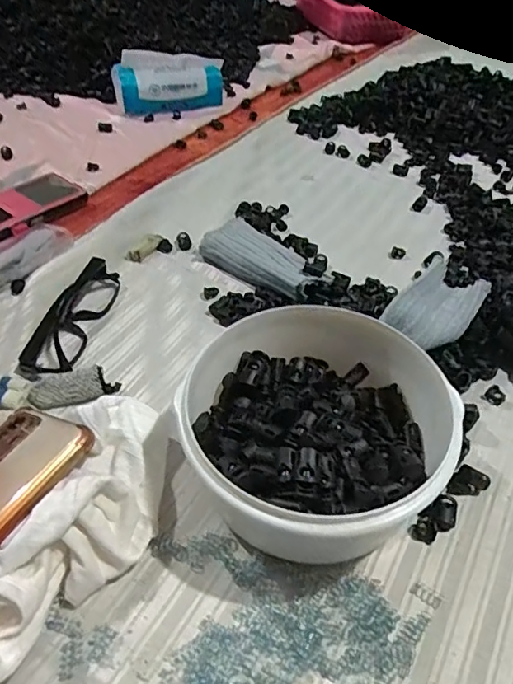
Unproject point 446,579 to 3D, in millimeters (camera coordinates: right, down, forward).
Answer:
(112, 140, 304)

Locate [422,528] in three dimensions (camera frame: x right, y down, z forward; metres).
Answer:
(0.104, 0.117, 0.322)

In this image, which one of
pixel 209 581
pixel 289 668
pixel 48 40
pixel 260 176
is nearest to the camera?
pixel 289 668

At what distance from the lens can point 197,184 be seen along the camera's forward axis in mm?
637

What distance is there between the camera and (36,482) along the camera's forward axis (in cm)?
29.6

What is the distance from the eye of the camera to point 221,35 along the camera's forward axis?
3.330ft

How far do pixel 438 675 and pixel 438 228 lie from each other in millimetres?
441

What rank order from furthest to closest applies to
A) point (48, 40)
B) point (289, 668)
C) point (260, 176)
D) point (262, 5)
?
point (262, 5) → point (48, 40) → point (260, 176) → point (289, 668)

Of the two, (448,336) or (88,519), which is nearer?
(88,519)

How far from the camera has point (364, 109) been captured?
78.6 centimetres

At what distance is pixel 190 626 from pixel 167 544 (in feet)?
0.161

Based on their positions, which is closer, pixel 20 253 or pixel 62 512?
pixel 62 512

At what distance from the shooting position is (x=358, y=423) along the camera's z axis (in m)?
0.322

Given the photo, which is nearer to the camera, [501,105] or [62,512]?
[62,512]

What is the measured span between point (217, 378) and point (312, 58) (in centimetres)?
90.4

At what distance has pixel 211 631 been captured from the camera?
0.922ft

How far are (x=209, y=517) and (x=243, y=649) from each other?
0.078 m

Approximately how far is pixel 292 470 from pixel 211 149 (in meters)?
0.576

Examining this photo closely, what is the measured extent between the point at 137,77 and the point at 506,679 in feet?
2.707

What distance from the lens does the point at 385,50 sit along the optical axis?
108.2cm

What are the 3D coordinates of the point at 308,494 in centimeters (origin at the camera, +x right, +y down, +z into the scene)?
(2.7, 7.8, 26.4)

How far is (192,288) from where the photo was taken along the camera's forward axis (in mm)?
494

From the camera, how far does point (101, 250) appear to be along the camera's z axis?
0.514 metres
